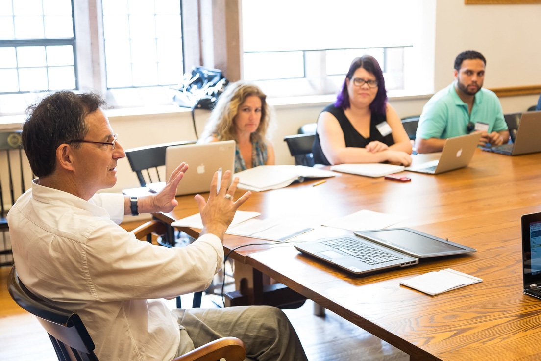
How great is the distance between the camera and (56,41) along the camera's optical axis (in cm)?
459

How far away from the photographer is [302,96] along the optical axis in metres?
5.59

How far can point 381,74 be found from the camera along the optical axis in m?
3.38

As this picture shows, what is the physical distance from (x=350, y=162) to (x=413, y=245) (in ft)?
5.19

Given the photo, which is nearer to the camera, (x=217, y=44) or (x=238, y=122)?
(x=238, y=122)

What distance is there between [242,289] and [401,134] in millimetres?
1881

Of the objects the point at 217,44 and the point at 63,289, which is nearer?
the point at 63,289

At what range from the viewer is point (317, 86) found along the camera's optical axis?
5672 mm

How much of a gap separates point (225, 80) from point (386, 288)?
348 cm

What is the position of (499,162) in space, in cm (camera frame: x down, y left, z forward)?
(-11, -137, 312)

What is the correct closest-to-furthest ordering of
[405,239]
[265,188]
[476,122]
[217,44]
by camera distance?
[405,239]
[265,188]
[476,122]
[217,44]

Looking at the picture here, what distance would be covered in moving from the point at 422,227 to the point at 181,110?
3.09m

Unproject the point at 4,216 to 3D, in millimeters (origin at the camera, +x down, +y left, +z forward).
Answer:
(248, 1855, 3635)

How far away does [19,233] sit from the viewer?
1280mm

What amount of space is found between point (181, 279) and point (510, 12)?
607 cm

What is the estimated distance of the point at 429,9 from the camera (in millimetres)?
5680

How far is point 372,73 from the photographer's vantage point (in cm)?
337

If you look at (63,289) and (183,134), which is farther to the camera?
(183,134)

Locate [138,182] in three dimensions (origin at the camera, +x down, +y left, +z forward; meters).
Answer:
(0.01, 1.14, 4.51)

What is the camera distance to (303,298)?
82.8 inches

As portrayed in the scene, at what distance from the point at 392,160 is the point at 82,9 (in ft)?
10.2

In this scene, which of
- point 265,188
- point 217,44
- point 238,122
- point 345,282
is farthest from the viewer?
point 217,44

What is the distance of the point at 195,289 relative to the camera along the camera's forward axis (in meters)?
1.33
